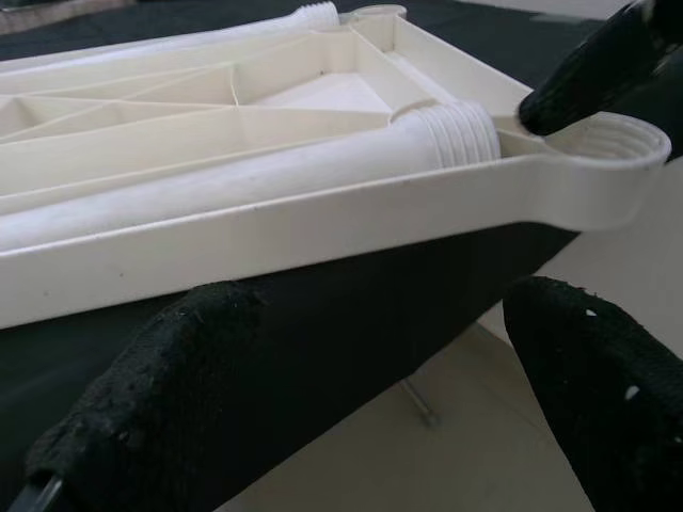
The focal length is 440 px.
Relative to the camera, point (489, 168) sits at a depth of 6.8 inches.
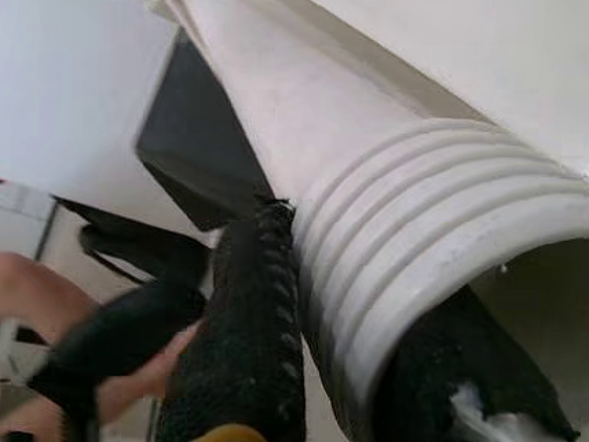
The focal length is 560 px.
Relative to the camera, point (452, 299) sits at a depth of 2.5 inches.
